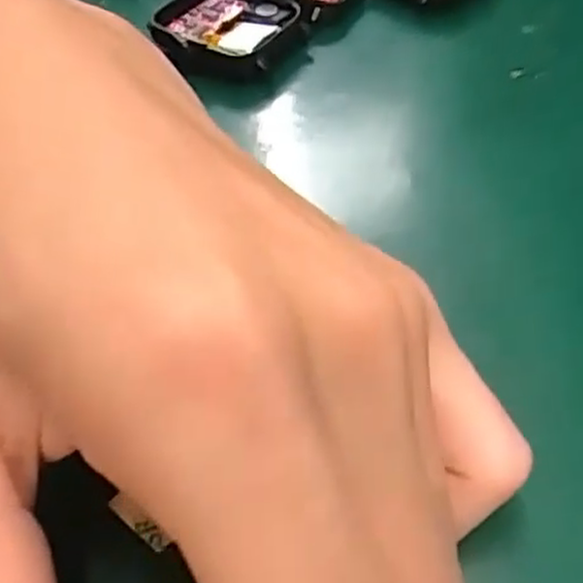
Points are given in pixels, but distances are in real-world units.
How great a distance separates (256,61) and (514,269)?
0.202 metres

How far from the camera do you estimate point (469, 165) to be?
1.087ft

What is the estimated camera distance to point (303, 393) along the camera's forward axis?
90 mm

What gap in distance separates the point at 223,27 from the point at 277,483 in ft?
0.651

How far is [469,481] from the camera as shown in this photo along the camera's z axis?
5.25 inches

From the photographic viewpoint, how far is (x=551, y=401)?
1.401 ft

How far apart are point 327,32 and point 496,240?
0.159 meters

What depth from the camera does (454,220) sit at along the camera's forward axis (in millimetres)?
357

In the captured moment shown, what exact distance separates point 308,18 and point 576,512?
1.118 ft

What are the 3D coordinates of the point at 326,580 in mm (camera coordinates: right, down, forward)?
(4, 32, 84)

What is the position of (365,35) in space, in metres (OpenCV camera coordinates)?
(0.026, -0.089, 0.257)

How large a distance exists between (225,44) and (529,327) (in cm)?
24.0

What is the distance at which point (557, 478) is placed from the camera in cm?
44.3

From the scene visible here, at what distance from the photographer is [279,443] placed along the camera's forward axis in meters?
0.087

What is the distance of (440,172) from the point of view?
1.094 feet

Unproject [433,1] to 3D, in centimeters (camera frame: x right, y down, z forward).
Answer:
(4.9, -10.1, 25.4)

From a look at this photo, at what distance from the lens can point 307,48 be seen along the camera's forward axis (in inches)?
9.77

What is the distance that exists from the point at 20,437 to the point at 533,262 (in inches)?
12.13
